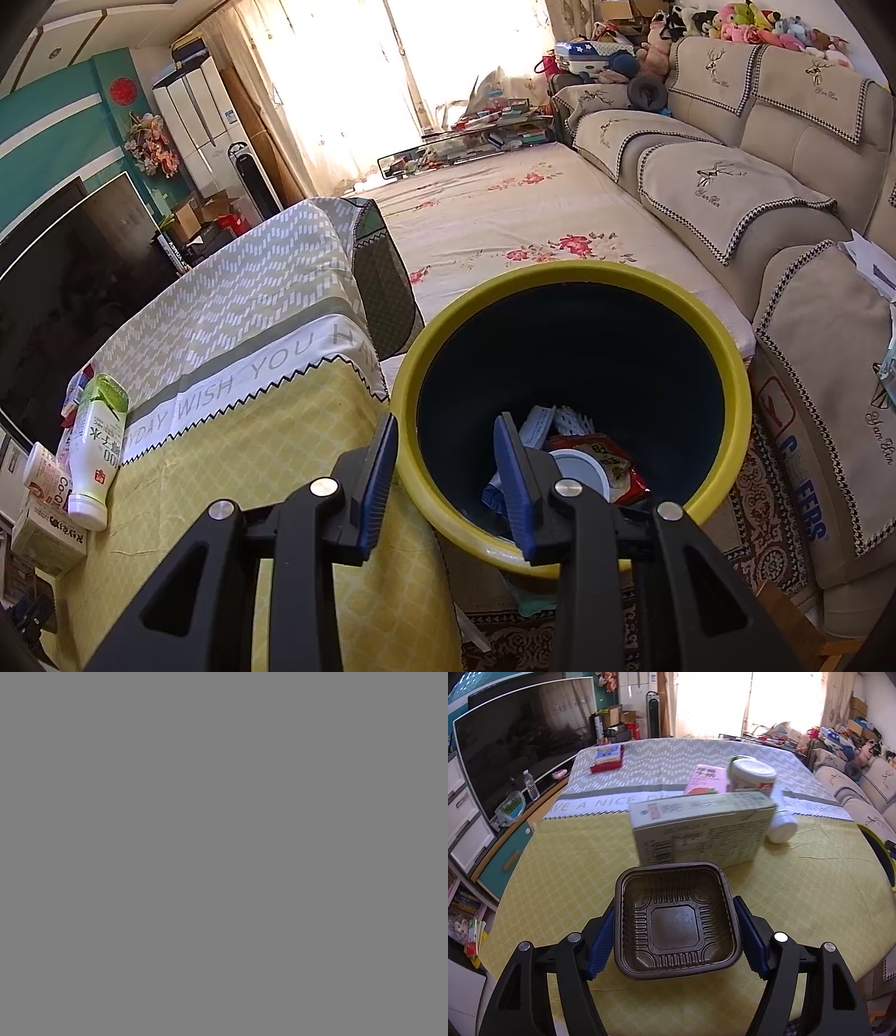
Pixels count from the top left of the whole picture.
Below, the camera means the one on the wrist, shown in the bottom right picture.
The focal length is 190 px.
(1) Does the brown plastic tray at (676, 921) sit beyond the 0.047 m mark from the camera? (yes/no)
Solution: Yes
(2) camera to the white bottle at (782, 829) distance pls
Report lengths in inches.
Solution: Around 6.5 in
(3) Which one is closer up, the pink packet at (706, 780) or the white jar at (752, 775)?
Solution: The white jar
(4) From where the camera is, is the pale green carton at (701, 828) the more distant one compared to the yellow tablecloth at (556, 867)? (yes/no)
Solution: No
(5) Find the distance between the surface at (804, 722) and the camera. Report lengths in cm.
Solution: Around 162.6 cm
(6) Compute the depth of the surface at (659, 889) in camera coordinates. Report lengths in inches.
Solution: Around 4.5 in
